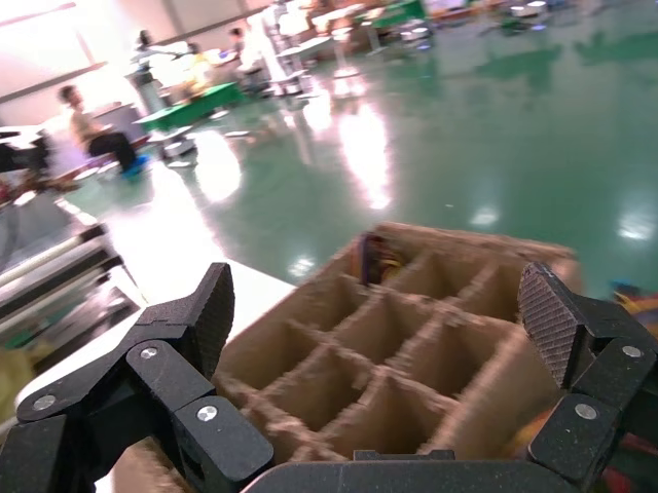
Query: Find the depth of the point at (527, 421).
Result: Approx. 35 centimeters
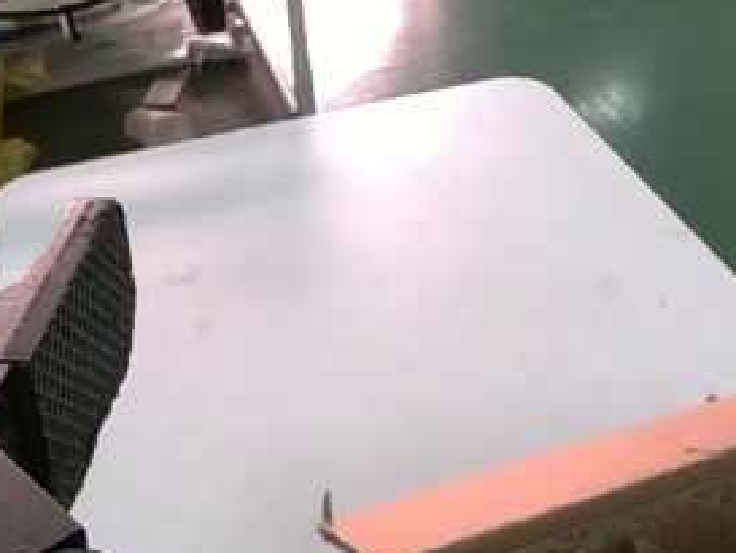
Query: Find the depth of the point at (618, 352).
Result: Approx. 90 centimeters
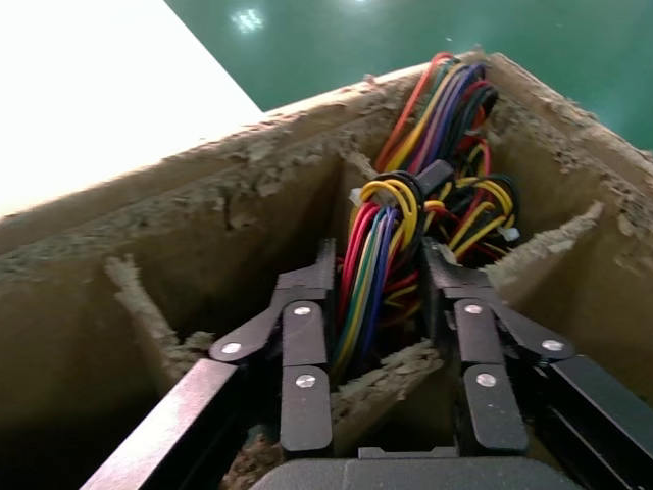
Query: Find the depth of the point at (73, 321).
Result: Approx. 16 centimeters
